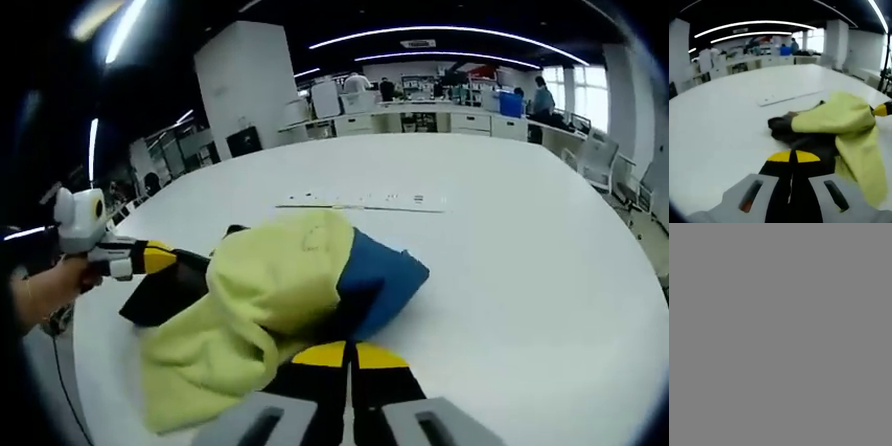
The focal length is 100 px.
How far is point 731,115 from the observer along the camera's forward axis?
0.903 feet

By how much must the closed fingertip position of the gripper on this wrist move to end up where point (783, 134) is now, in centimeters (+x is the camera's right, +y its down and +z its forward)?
(-0.7, 0.0, 7.0)

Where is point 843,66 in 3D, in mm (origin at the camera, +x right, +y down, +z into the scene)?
(2404, -1791, 3010)

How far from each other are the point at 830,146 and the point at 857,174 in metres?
0.069

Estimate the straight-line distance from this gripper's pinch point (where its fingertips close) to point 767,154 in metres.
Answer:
0.069

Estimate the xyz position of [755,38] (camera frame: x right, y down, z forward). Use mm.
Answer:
(-1658, -4298, 4571)

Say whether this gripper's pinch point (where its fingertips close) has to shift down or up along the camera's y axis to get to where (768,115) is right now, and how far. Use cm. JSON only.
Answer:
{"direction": "up", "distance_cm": 3.7}

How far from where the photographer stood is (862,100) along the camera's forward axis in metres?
0.170

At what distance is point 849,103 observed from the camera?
0.572ft

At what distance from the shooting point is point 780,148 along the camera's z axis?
183mm

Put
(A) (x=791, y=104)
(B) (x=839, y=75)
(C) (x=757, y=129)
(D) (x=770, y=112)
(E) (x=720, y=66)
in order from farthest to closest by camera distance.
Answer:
(E) (x=720, y=66), (B) (x=839, y=75), (A) (x=791, y=104), (D) (x=770, y=112), (C) (x=757, y=129)

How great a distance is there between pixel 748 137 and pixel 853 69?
4.584 m

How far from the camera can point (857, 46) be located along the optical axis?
258.6 centimetres

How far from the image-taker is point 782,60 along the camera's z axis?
6.735 feet

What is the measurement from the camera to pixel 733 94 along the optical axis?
1.308 ft

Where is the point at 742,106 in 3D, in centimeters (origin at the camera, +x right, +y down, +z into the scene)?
(-12.7, -1.6, 31.4)

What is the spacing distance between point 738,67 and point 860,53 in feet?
18.087

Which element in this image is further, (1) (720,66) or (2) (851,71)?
(2) (851,71)

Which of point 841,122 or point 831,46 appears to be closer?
point 841,122

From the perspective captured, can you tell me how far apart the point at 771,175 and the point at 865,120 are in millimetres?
183

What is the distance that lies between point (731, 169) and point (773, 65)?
7.247 ft

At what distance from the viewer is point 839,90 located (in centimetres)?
39.5

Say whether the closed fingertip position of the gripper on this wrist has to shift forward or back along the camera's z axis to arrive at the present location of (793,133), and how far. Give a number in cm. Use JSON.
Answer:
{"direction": "forward", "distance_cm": 6.1}

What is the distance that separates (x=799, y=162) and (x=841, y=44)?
14.891ft

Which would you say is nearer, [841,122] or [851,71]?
[841,122]

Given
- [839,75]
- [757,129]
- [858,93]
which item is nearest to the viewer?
[757,129]

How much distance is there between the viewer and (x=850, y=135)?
139 millimetres
